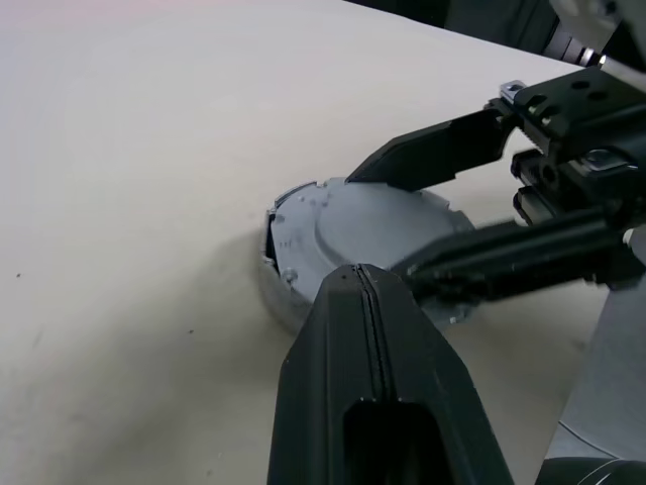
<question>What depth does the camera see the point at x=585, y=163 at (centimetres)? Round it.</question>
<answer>13 centimetres</answer>
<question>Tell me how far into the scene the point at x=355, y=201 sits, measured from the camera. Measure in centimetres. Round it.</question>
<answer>17 centimetres</answer>
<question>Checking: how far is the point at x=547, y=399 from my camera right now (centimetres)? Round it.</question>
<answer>16 centimetres</answer>
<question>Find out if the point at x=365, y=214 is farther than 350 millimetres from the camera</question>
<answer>No</answer>
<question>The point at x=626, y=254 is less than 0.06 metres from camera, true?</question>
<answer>No</answer>
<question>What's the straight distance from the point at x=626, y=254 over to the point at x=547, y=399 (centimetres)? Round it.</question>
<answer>8 centimetres</answer>
